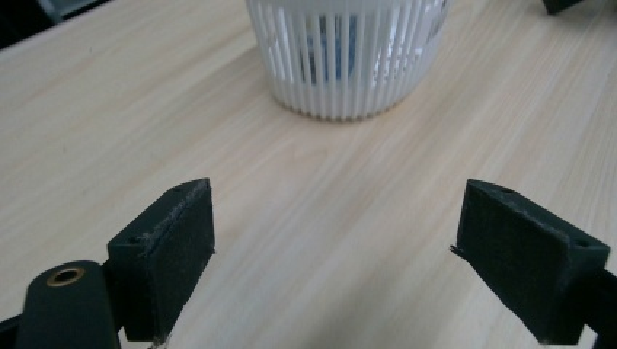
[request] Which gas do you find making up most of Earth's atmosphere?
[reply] Nitrogen
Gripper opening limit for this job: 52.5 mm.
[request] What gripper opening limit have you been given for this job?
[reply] 52.5 mm
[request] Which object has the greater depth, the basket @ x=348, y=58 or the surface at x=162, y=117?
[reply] The surface at x=162, y=117.
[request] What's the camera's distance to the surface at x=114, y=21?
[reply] 35.1 cm.
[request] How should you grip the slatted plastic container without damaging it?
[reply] Gently, by its rim
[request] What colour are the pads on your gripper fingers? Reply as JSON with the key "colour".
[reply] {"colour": "black"}
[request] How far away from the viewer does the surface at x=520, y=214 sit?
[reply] 7.6 cm.
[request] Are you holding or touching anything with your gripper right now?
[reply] No, your gripper is open with nothing between its fingers.
